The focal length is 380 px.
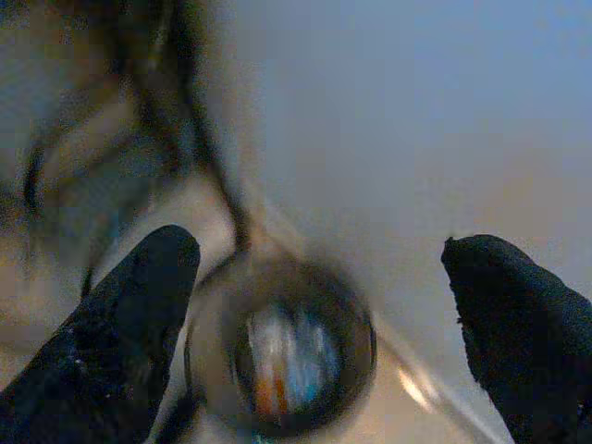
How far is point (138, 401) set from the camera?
6.6 centimetres

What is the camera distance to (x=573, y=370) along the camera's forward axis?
2.36 inches

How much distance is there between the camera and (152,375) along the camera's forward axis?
0.228 feet

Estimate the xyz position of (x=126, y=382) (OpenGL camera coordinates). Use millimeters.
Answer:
(-29, -29, -64)

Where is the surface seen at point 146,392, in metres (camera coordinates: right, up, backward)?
(-0.028, -0.032, -0.068)

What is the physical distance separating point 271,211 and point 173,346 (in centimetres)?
61.0

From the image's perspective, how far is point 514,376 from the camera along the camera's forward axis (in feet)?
0.236

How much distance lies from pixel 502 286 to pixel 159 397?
0.241 ft

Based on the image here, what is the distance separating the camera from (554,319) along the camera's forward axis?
0.065 metres

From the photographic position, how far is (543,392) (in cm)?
6.5

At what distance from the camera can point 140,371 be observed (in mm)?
67

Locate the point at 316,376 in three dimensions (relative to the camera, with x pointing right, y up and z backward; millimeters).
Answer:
(33, -265, -621)

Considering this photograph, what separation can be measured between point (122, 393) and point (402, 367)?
66.5 cm

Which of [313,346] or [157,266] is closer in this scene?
[157,266]

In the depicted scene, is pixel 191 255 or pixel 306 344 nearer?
pixel 191 255

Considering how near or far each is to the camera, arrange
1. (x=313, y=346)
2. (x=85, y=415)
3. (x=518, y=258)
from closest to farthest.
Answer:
1. (x=85, y=415)
2. (x=518, y=258)
3. (x=313, y=346)

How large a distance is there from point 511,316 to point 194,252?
0.076m

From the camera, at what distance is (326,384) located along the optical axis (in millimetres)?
613

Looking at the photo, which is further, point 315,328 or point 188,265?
point 315,328

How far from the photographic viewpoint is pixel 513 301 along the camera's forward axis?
7.5cm

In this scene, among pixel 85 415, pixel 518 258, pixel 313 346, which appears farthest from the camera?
pixel 313 346

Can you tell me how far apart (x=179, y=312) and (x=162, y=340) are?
0.010 meters

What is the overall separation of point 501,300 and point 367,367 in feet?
1.846
